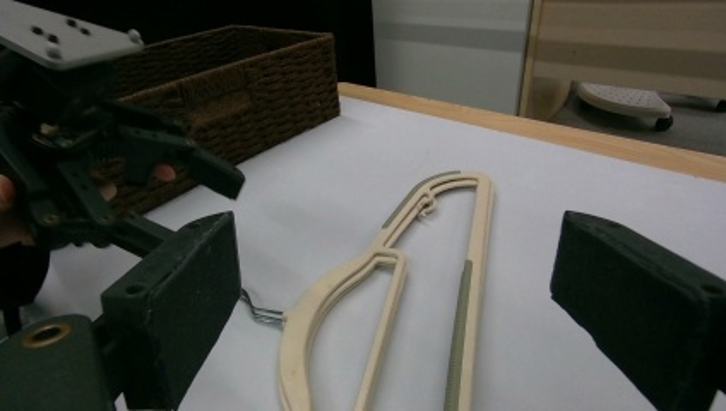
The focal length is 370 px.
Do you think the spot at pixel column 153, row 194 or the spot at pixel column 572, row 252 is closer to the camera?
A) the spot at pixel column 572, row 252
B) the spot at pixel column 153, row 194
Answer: A)
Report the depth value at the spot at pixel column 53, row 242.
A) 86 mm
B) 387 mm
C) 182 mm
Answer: C)
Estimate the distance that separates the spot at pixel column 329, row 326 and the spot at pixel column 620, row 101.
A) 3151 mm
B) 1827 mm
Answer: B)
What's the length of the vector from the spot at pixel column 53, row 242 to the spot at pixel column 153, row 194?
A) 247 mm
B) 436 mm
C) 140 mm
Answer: A)
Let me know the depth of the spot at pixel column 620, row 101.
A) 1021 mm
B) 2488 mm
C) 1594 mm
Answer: C)
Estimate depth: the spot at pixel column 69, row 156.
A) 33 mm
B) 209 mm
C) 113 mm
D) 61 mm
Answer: B)
